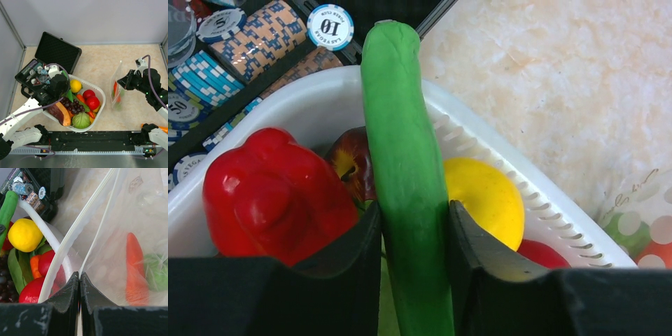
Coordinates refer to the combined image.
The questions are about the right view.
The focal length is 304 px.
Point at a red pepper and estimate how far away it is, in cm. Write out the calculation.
Location: (275, 195)
Endpoints: (213, 241), (327, 163)
Apparent size = sqrt((327 - 213)^2 + (241 - 163)^2) = 138 px
True size ≈ 6.2 cm
Depth = focal length * true size / apparent size = 304 * 6.2 / 138 = 13.7 cm
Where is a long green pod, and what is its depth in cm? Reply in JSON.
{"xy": [403, 133], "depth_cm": 13.6}
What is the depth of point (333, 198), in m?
0.15
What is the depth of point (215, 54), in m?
0.23
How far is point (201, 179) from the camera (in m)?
0.15
